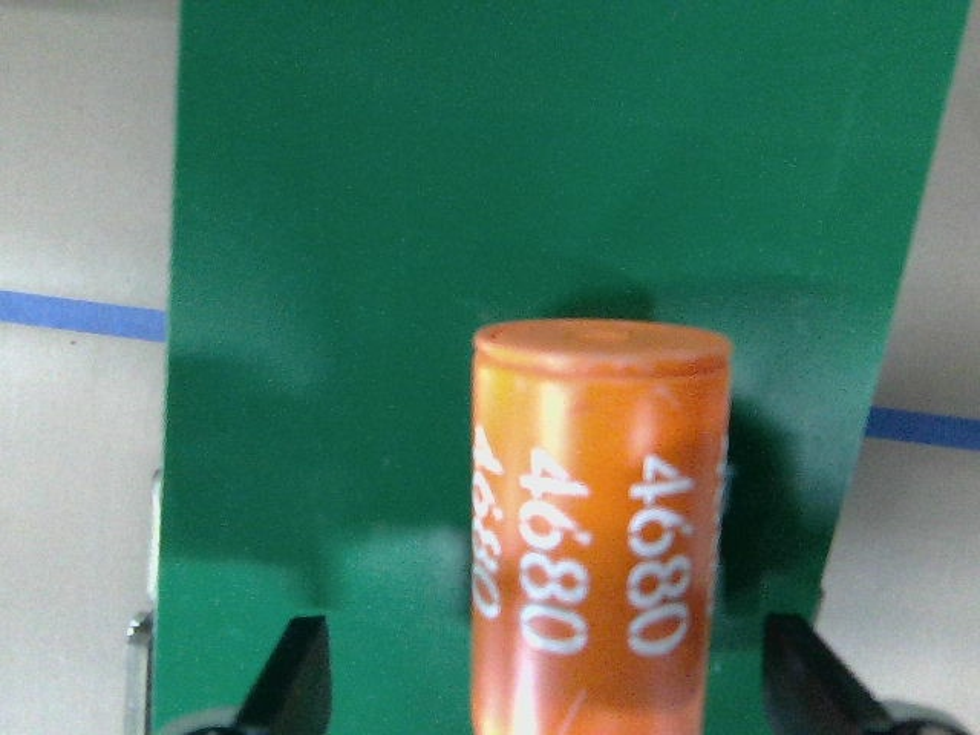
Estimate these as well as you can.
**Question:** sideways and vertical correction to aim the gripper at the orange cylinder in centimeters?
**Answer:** 0.5 cm right; 3.8 cm up.

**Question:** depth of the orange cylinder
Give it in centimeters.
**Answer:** 11.5 cm.

